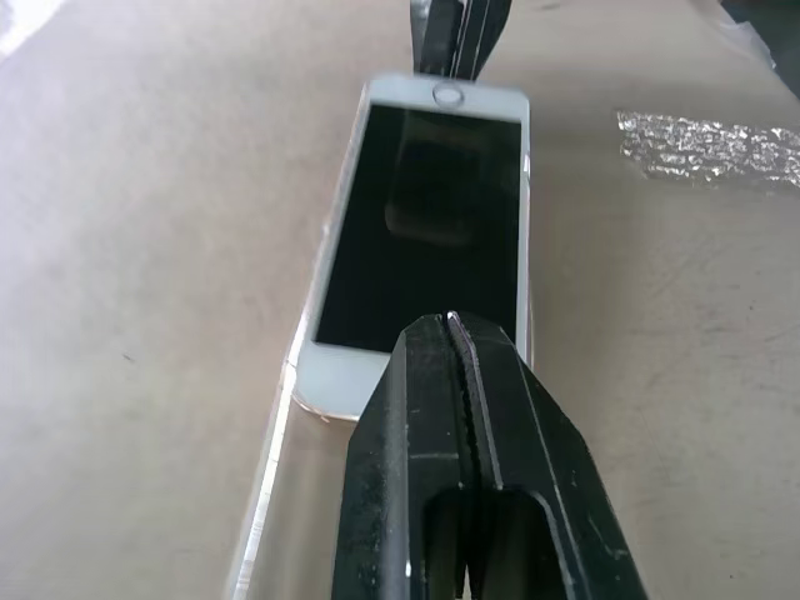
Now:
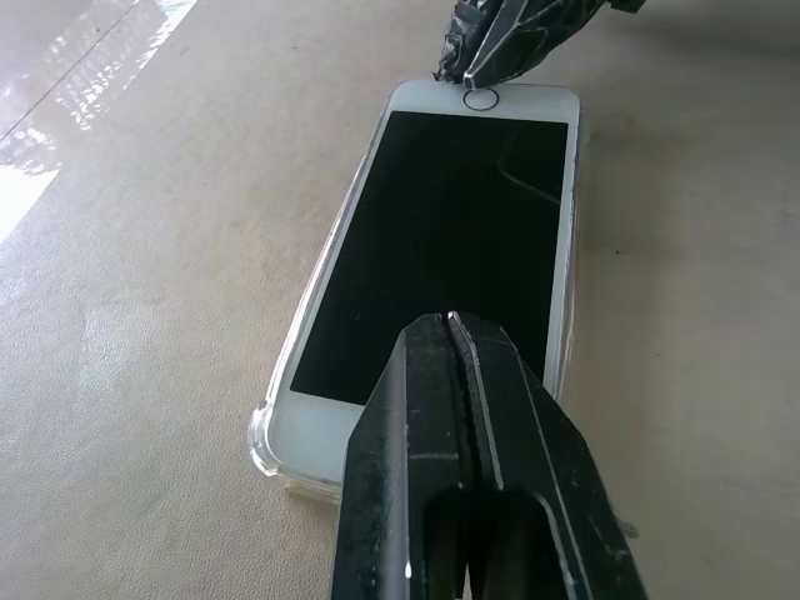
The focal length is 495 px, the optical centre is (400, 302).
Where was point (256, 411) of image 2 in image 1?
moved
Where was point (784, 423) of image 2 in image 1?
hidden
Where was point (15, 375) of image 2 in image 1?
out of view
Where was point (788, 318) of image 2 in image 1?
hidden
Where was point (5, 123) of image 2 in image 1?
out of view
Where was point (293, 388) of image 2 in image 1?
moved
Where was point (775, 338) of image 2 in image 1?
hidden
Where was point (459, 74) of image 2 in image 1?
moved
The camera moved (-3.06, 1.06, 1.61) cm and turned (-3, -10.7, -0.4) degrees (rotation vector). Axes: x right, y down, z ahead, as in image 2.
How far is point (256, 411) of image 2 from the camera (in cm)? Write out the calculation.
Match in image 1: it moved, so can't triangulate
Depth by eye ≈ 11.0 cm
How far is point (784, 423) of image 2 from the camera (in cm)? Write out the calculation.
Match in image 1: hidden, so can't triangulate
Depth by eye ≈ 9.4 cm
